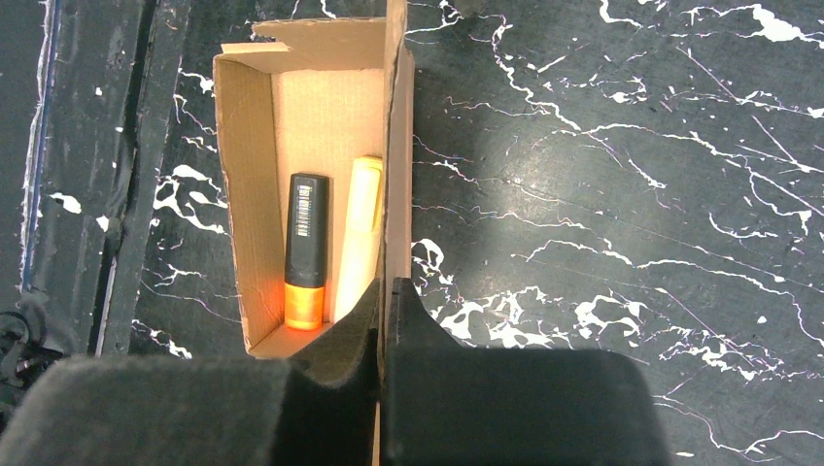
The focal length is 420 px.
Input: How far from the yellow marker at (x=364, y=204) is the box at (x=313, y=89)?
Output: The 3D distance between the box at (x=313, y=89) and the yellow marker at (x=364, y=204) comes to 3.1 inches.
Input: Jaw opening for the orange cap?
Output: The orange cap is approximately 1.0 inches in width.
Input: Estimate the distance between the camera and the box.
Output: The depth at the box is 10.3 inches.
